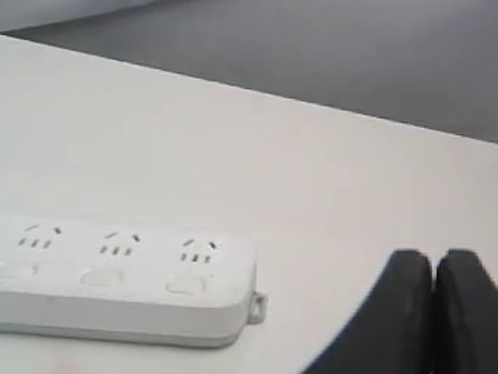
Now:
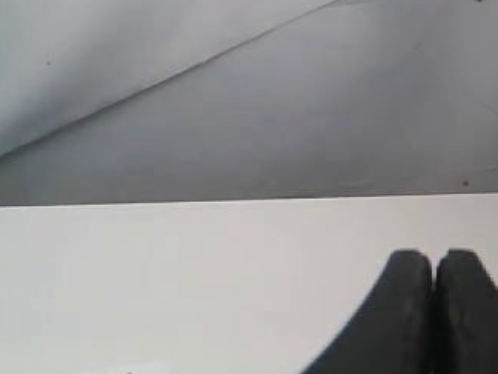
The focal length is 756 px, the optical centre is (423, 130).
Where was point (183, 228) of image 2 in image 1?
[271, 121]
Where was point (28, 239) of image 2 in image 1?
[127, 97]
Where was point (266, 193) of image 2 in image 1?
[348, 108]
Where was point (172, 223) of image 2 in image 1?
[261, 115]
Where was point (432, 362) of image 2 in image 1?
on the gripper
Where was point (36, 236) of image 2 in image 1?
[134, 96]
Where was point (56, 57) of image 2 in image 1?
out of view
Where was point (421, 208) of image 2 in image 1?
out of view
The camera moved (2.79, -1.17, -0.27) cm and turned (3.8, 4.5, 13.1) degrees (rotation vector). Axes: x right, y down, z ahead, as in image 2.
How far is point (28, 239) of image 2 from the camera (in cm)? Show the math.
Match in image 1: (127, 97)
Lens distortion: too large to triangulate
Estimated depth ≈ 63.0 cm
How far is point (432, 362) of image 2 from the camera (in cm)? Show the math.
Match in image 1: it moves with the camera, so can't triangulate
Estimated depth ≈ 10.2 cm
